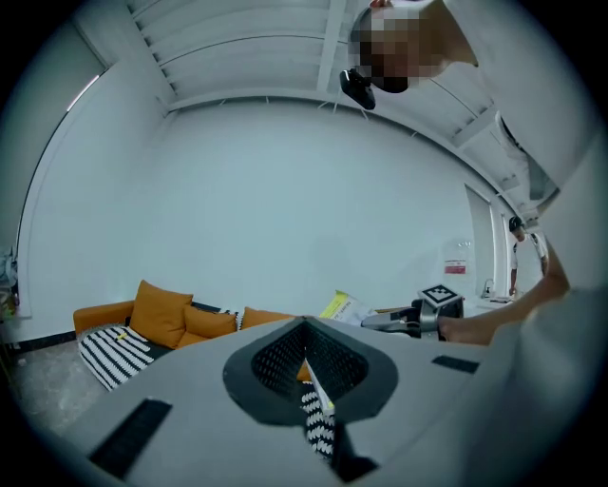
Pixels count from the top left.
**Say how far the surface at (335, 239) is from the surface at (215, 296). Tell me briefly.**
~99.1 centimeters

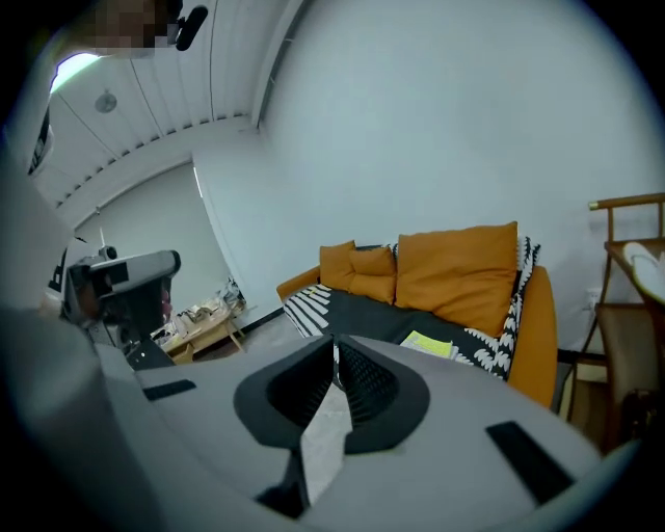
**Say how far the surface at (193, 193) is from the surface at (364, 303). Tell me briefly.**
~291.8 centimeters

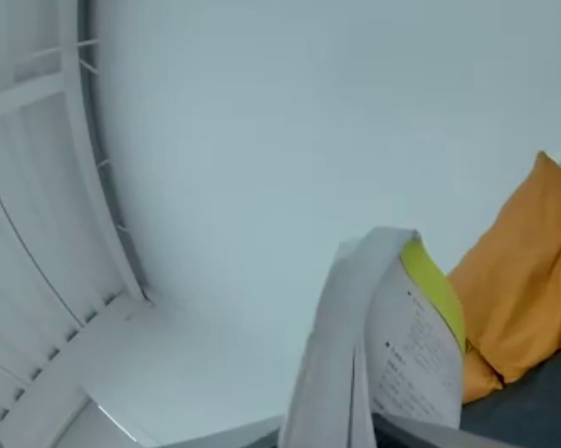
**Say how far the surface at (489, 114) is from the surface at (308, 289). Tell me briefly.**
~89.9 centimeters

